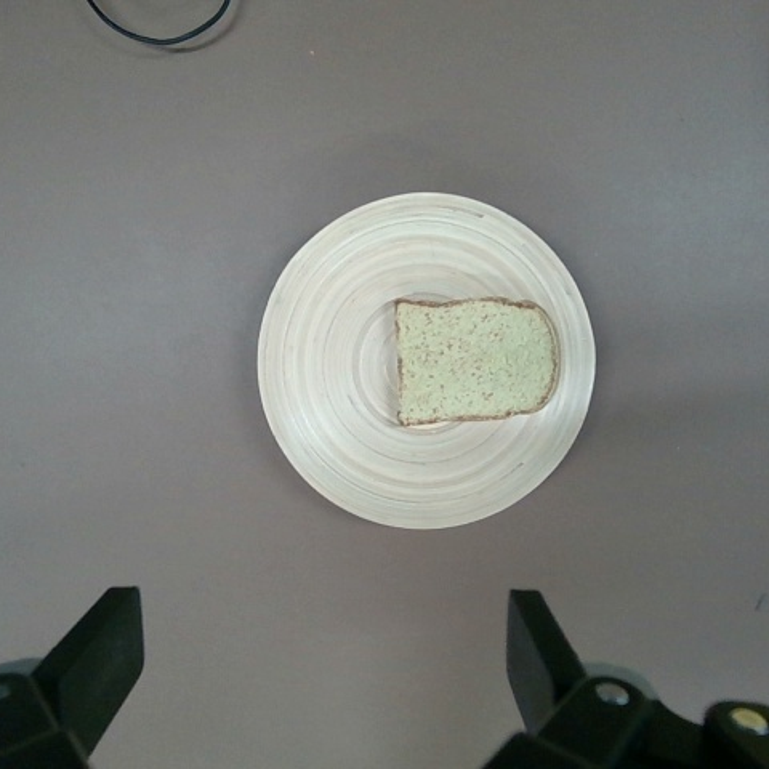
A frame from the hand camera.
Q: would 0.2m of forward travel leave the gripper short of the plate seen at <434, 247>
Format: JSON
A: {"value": true}
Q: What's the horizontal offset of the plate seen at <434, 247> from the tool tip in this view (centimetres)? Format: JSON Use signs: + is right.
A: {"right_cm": 7.4}
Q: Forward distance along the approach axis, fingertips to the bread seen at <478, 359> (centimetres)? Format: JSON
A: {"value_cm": 40.6}
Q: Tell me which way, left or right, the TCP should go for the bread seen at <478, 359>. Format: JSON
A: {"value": "right"}
